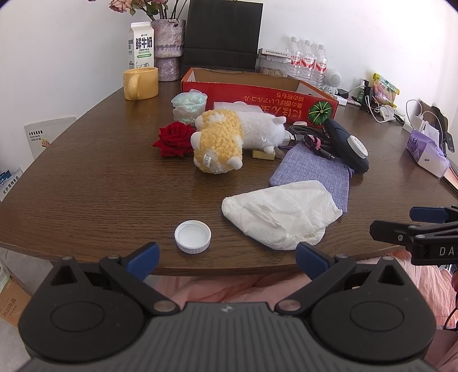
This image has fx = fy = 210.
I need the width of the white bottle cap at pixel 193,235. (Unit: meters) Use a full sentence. To grasp the white bottle cap at pixel 193,235, the gripper must open about 0.029 m.
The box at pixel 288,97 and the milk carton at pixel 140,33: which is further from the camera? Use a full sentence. In this photo, of the box at pixel 288,97 and the milk carton at pixel 140,33, the more distant one is the milk carton.
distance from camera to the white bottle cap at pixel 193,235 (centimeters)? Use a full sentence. In this image, the depth of the white bottle cap at pixel 193,235 is roughly 17.2 cm.
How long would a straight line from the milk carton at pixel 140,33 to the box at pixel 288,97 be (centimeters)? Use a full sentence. In the real scene, the milk carton at pixel 140,33 and the box at pixel 288,97 are separated by 52.9 cm, point to point.
